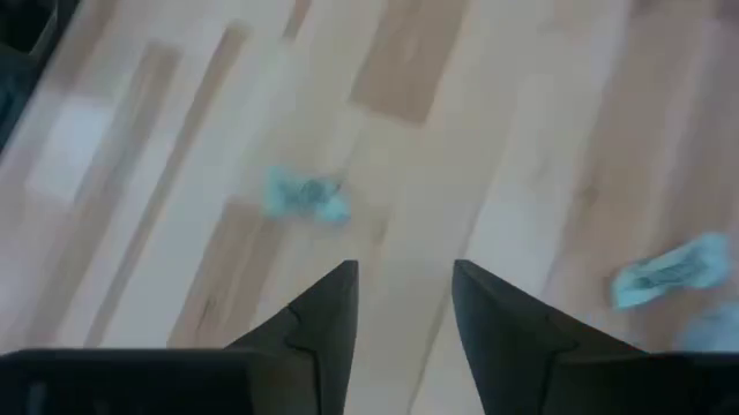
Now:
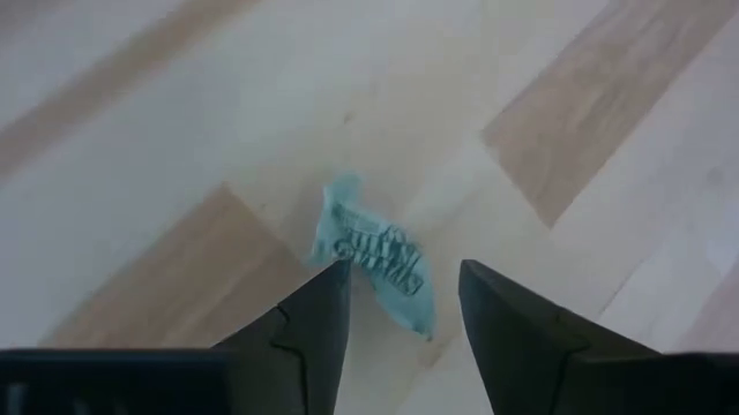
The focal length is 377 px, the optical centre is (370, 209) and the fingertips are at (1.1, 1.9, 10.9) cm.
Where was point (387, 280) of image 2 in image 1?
[317, 202]
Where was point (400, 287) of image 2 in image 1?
[322, 201]
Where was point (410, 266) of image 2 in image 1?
[324, 190]
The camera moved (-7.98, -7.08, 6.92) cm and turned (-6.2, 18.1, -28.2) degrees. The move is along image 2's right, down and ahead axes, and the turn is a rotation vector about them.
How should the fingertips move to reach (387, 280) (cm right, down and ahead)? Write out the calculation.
In image 1: (317, 202)
Lens distortion: small
Without the rotation = (317, 202) rotated by (6.2, -18.1, 28.2) degrees = (211, 102)
Parallax in y = 102 − 280 = -178 px
Pixels from centre = 102 − 209 = -107 px
Depth = (focal length × move down − pixels from centre × move ahead) / parallax = (377 × (-7.08) − (-107) × 6.92) / (-178) = (-2669.16 − (-740.44)) / (-178) = -1928.72 / (-178) = 10.8 cm
Right of the camera = (x − centre x) × depth / focal length = (387 − 370) × 10.8 / 377 = 0.5 cm
Down from the camera = (y − centre y) × depth / focal length = (280 − 209) × 10.8 / 377 = 2.0 cm
From the fingertips = (right, down, depth) − fingertips = (0.5, 2.0, 10.8) − (1.1, 1.9, 10.9) = (-0.6, 0.1, -0.1) cm
Is that point where the fingertips would close? yes
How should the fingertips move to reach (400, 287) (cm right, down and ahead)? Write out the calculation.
In image 1: (322, 201)
Lens distortion: small
Without the rotation = (322, 201) rotated by (6.2, -18.1, 28.2) degrees = (217, 104)
Parallax in x = 217 − 400 = -183 px
Pixels from centre = 217 − 370 = -153 px
Depth = (focal length × move right − pixels from centre × move ahead) / parallax = (377 × (-7.98) − (-153) × 6.92) / (-183) = (-3008.46 − (-1058.76)) / (-183) = -1949.7 / (-183) = 10.7 cm
Right of the camera = (x − centre x) × depth / focal length = (400 − 370) × 10.7 / 377 = 0.9 cm
Down from the camera = (y − centre y) × depth / focal length = (287 − 209) × 10.7 / 377 = 2.2 cm
From the fingertips = (right, down, depth) − fingertips = (0.9, 2.2, 10.7) − (1.1, 1.9, 10.9) = (-0.2, 0.3, -0.2) cm
Is that point where the fingertips would close? yes
